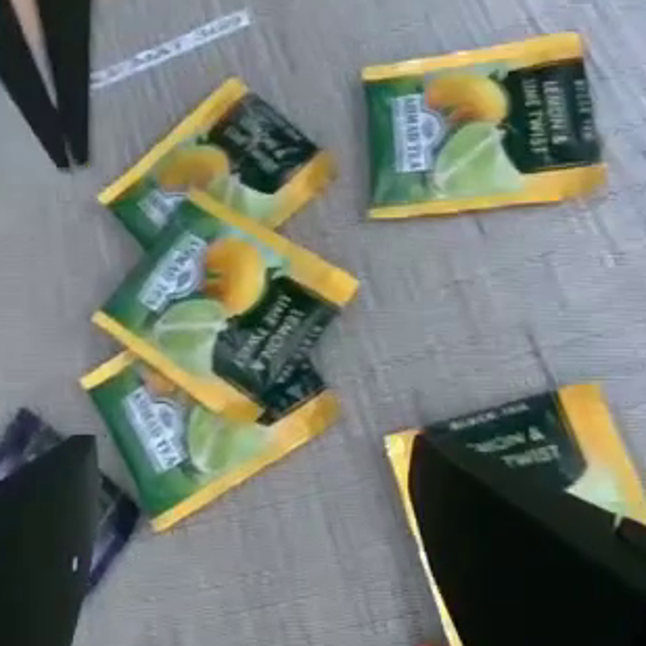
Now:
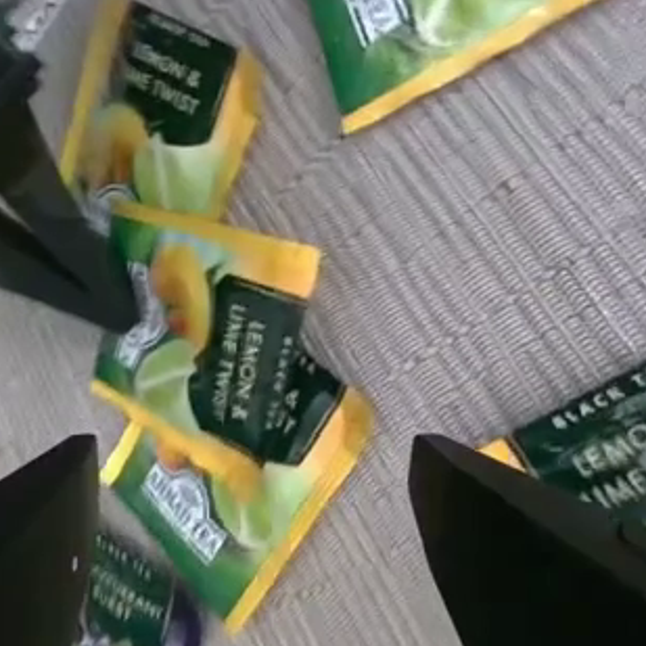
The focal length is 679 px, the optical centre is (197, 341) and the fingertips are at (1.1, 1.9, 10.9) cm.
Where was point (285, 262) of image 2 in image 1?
[332, 280]
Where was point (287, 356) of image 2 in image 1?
[311, 338]
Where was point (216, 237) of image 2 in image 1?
[279, 247]
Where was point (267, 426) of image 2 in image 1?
[279, 380]
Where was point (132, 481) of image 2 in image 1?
[114, 393]
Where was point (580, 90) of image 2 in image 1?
[513, 247]
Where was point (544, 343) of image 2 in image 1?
[455, 379]
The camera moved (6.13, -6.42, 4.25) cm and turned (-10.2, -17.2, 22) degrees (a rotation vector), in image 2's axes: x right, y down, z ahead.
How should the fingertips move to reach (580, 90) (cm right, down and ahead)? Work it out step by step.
Match in image 1: (513, 247)
Lens distortion: small
Without the rotation = (513, 247) rotated by (10.2, 17.2, -22) degrees = (731, -107)
Disparity in y = -107 - 90 = -197 px
Pixels from centre = -107 - 341 = -448 px
Depth = (focal length × move down - pixels from centre × move ahead) / disparity = (679 × (-6.42) - (-448) × 4.25) / (-197) = (-4359.18 - (-1904)) / (-197) = -2455.18 / (-197) = 12.5 cm
Right of the camera = (x - centre x) × depth / focal length = (580 - 197) × 12.5 / 679 = 7.1 cm
Down from the camera = (y - centre y) × depth / focal length = (90 - 341) × 12.5 / 679 = -4.6 cm
Offset = (right, down, depth) - fingertips = (7.1, -4.6, 12.5) - (1.1, 1.9, 10.9) = (6.0, -6.5, 1.6) cm
Between the fingers? no
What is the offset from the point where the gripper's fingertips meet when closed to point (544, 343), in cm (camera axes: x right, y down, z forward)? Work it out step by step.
Match in image 1: (455, 379)
Lens distortion: small
Without the rotation = (455, 379) rotated by (10.2, 17.2, -22) degrees = (700, 90)
Disparity in y = 90 - 343 = -253 px
Pixels from centre = 90 - 341 = -251 px
Depth = (focal length × move down - pixels from centre × move ahead) / disparity = (679 × (-6.42) - (-251) × 4.25) / (-253) = (-4359.18 - (-1066.75)) / (-253) = -3292.43 / (-253) = 13.0 cm
Right of the camera = (x - centre x) × depth / focal length = (544 - 197) × 13.0 / 679 = 6.6 cm
Down from the camera = (y - centre y) × depth / focal length = (343 - 341) × 13.0 / 679 = 0.0 cm
Offset = (right, down, depth) - fingertips = (6.6, 0.0, 13.0) - (1.1, 1.9, 10.9) = (5.5, -1.9, 2.1) cm
Between the fingers? no
